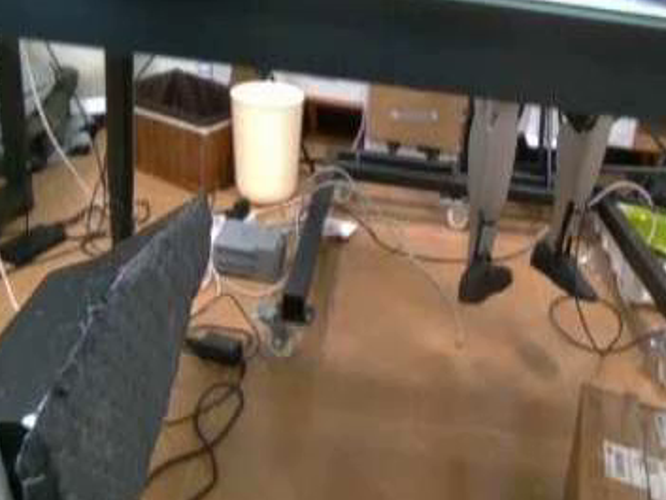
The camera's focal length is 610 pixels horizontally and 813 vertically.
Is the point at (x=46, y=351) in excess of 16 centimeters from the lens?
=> No
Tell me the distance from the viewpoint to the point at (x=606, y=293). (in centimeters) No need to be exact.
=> 181 centimeters
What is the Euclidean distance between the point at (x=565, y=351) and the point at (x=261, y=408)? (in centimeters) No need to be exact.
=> 79 centimeters
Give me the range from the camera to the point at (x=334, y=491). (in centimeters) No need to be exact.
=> 118 centimeters
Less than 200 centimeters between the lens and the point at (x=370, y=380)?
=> Yes
